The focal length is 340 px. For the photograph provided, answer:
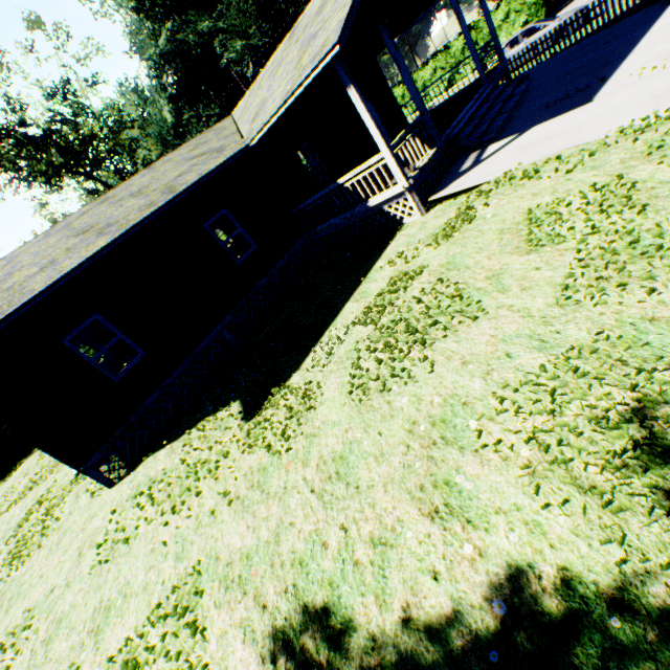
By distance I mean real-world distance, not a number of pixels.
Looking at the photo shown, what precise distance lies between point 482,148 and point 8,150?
40.3 m

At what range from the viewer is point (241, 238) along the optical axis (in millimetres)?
15352

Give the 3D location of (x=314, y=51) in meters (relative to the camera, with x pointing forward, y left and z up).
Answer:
(8.17, 0.50, 6.91)

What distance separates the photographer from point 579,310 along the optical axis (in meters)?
3.79

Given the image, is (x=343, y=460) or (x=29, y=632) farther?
(x=29, y=632)

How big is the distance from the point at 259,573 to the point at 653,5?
62.3 feet

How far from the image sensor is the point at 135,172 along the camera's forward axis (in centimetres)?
3550

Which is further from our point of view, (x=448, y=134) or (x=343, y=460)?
(x=448, y=134)

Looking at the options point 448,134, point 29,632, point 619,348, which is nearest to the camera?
point 619,348

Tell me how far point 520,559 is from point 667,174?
527 cm

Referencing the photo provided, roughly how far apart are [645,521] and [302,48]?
1237 centimetres

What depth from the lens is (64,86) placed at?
25891 millimetres

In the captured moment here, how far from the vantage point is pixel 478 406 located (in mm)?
3691

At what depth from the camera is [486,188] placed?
7734 mm

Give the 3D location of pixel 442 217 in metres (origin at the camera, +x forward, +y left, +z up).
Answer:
(8.68, -2.78, 3.05)

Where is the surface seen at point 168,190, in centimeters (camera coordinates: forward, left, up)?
(962, 480, 417)

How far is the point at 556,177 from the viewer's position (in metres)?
6.10

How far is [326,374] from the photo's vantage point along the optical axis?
6418 mm

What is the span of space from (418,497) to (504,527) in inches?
32.3

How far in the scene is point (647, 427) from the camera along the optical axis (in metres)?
2.64

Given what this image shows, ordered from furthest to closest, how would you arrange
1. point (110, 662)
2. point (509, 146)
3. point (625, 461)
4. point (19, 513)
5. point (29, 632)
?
point (19, 513)
point (509, 146)
point (29, 632)
point (110, 662)
point (625, 461)

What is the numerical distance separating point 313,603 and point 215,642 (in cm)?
127

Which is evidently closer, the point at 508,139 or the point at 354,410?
the point at 354,410
